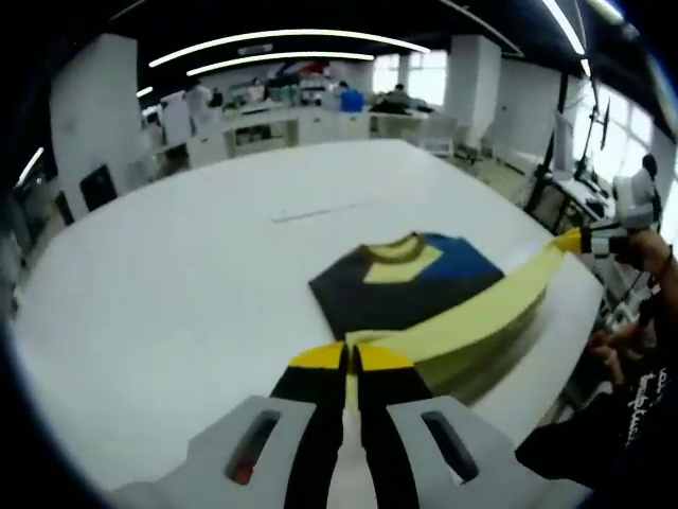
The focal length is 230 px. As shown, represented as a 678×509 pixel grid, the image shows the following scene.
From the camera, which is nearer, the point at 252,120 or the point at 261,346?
the point at 261,346

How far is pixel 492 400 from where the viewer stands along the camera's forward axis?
196 millimetres

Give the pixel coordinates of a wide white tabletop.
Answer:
(159,308)

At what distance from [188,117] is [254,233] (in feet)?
6.718

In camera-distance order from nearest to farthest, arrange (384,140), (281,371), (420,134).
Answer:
(281,371) < (384,140) < (420,134)

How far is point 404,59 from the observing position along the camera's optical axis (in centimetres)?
424.9

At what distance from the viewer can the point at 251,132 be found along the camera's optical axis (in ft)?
12.538

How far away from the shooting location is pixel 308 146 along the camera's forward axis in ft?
3.118

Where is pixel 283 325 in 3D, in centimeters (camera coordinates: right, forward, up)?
(-8.9, 29.1, -10.3)

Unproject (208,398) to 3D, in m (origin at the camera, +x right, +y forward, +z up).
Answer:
(-0.174, 0.194, -0.184)

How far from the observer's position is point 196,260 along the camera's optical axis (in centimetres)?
37.9

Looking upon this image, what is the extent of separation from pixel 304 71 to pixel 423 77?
3142 mm

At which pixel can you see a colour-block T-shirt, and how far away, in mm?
[408, 281], 352 mm

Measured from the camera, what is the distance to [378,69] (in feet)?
16.237

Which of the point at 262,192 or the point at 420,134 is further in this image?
the point at 420,134

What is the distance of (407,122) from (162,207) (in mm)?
3043

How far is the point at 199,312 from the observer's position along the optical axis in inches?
11.45

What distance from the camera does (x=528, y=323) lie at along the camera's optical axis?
27.6cm

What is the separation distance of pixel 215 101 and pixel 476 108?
19.140 feet
